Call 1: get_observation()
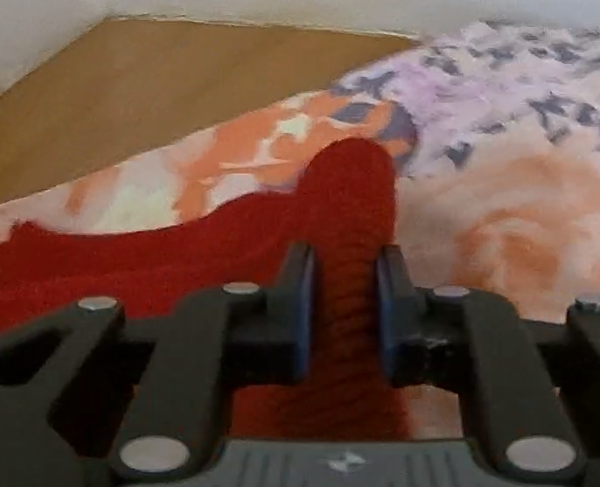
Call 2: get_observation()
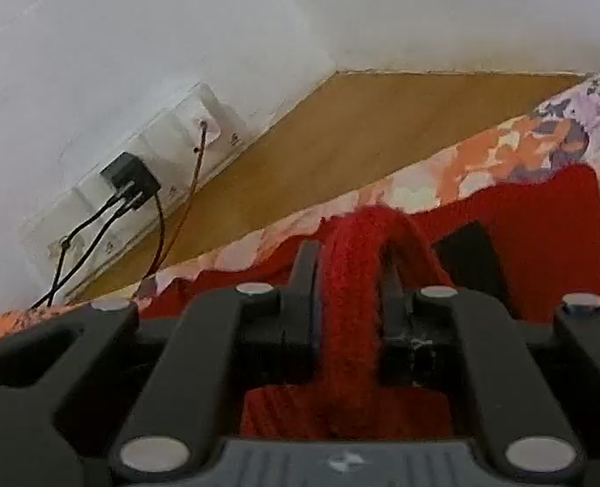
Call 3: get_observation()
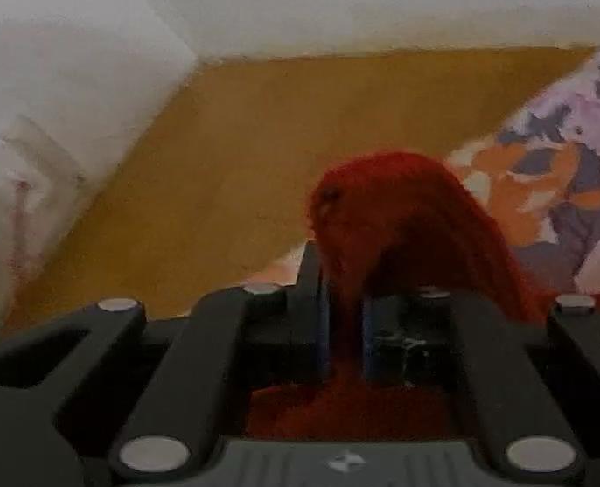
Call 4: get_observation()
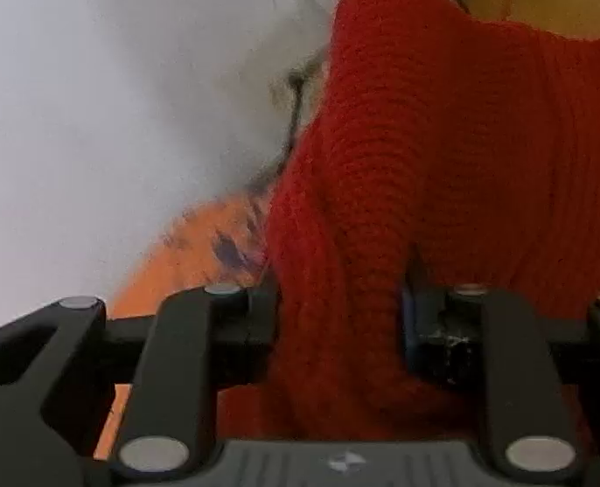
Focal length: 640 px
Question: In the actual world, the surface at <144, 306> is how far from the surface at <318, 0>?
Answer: roughly 231 millimeters

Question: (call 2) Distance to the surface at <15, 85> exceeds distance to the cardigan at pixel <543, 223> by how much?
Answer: roughly 274 millimeters

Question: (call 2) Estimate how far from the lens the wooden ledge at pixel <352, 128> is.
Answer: roughly 629 millimeters

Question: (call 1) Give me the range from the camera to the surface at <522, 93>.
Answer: roughly 235 millimeters

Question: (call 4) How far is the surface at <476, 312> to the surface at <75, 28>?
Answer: roughly 346 millimeters

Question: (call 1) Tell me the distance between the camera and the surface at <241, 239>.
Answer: roughly 218 millimeters

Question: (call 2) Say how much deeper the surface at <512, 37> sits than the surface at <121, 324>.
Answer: roughly 411 millimeters

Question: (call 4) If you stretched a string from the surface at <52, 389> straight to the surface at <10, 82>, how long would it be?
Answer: roughly 354 millimeters

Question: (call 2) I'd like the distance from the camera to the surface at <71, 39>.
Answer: roughly 620 millimeters

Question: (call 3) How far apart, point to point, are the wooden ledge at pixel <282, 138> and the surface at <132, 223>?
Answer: roughly 139 millimeters

